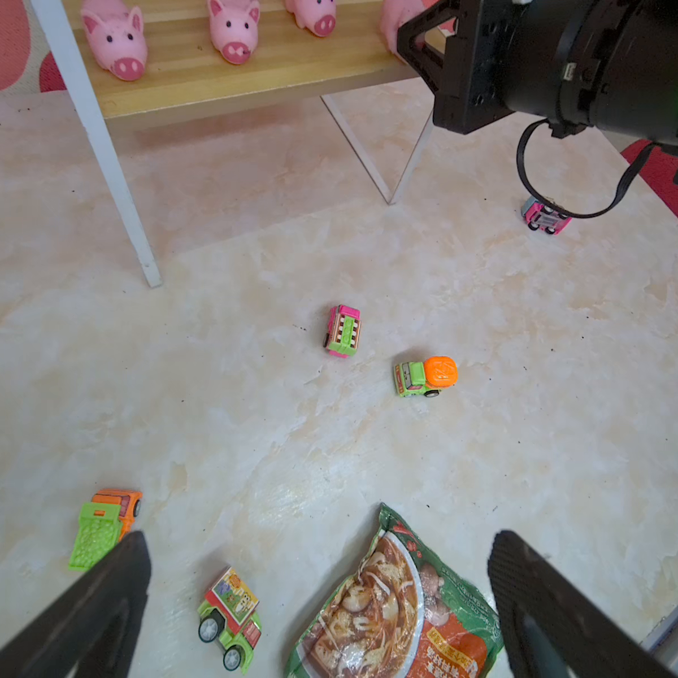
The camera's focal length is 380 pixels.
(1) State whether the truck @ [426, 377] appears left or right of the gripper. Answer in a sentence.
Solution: In the photo, the truck @ [426, 377] is found to the right of the gripper.
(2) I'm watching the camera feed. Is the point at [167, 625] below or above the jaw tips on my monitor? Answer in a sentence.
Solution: In the image, the point at [167, 625] is below the jaw tips.
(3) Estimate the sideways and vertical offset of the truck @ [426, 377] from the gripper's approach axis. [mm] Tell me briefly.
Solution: Move the gripper 96mm right and 99mm down.
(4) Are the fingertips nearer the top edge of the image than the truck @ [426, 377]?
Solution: No.
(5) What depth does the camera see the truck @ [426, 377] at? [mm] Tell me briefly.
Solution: The distance from the camera to the truck @ [426, 377] is 339mm.
